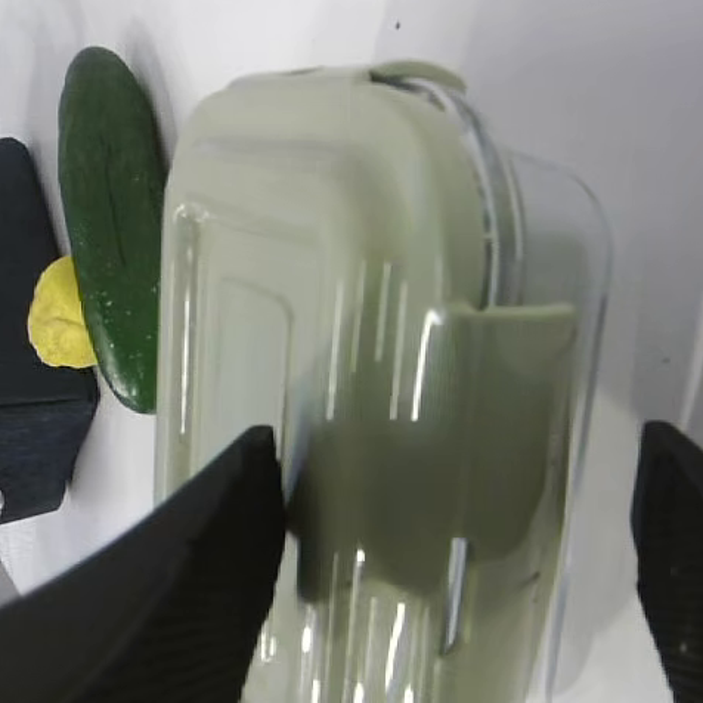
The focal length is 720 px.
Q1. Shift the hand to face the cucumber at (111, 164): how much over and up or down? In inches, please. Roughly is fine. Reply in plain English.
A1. Shift it 5 inches left and 0 inches up.

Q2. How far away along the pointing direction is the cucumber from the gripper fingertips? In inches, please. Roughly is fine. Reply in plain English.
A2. 8 inches along the approach axis.

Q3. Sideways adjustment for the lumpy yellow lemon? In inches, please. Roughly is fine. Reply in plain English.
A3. Estimate: 7 inches left.

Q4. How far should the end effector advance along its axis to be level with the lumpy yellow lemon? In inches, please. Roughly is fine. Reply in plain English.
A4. 8 inches ahead.

